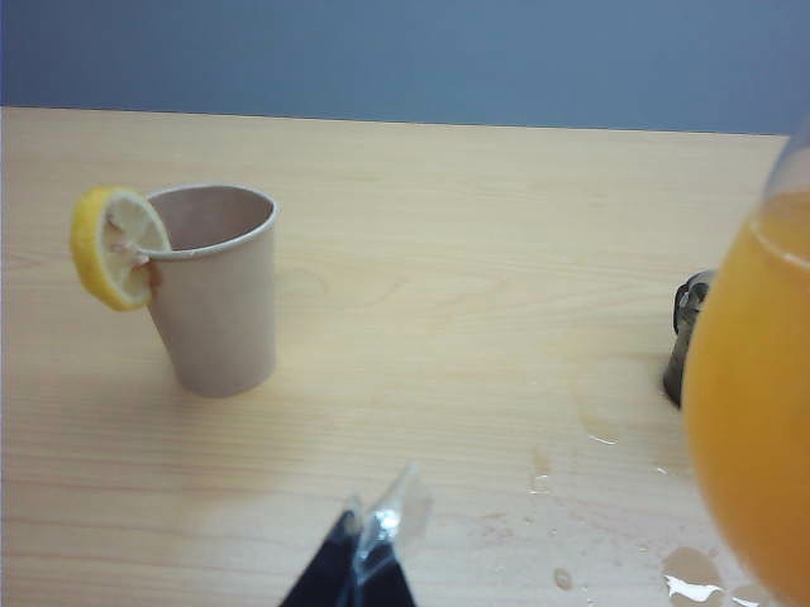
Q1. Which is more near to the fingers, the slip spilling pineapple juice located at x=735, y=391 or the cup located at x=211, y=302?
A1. the slip spilling pineapple juice

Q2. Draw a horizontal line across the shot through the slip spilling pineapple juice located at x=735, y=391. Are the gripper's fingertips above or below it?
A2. below

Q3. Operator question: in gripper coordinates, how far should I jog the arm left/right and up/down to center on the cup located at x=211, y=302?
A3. left 8.8 cm; down 5.0 cm

